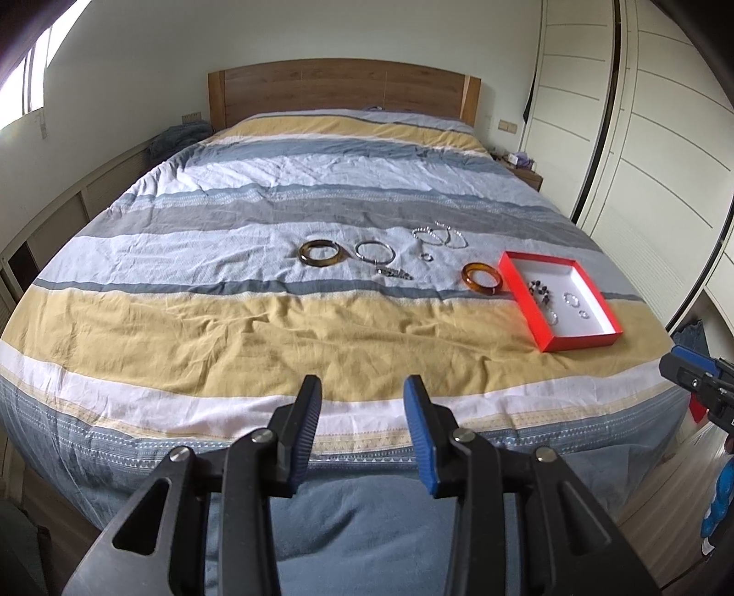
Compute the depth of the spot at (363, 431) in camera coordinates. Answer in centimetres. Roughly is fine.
26
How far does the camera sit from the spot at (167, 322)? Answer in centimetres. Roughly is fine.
34
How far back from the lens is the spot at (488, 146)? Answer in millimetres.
1789
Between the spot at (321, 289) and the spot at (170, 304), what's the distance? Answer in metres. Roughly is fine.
0.24
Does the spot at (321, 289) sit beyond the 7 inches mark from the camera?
yes
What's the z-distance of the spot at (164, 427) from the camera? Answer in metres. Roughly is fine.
0.24
